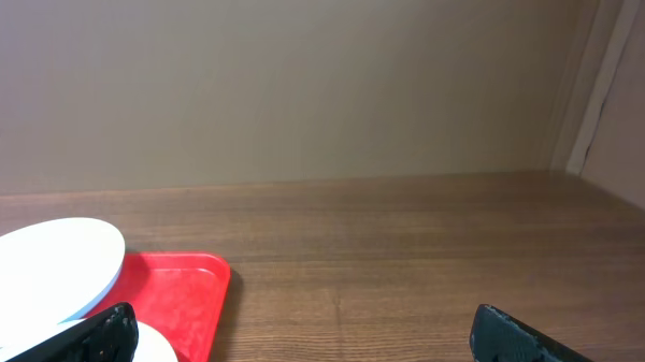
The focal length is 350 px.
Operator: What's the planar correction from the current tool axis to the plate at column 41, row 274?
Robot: Left by 294 millimetres / down by 172 millimetres.
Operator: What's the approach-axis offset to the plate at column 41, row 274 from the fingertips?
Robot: Approx. 237 millimetres.
